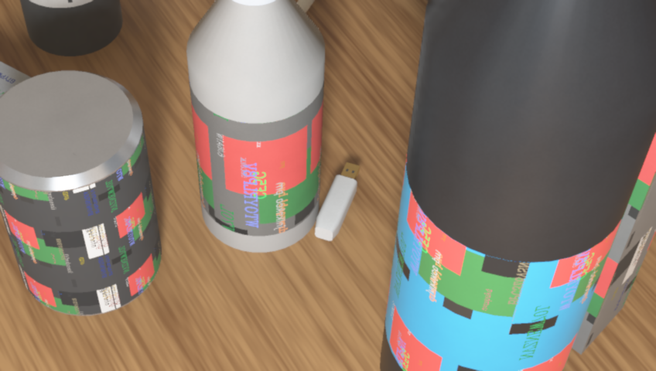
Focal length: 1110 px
Next, the distance between the can @ 78,192 and the plug @ 337,202.
~16.4 centimeters.

How much farther into the scene does the plug @ 337,202 lie than the can @ 78,192?
~11.6 centimeters.

Depth difference? the spot at 13,364 vs. the spot at 495,351.
~9.2 centimeters.

closer one? the spot at 486,79 / the spot at 599,305
The spot at 486,79.

How far is the spot at 95,242 to the spot at 495,351?
~19.3 centimeters.

Guess how far the spot at 95,242 is from the lens.
~52.1 centimeters.

The spot at 247,339: more than 100 centimeters from the lens or not? (Y/N)
N.

At what distance from the camera does the spot at 377,281 appear?
~58.9 centimeters.

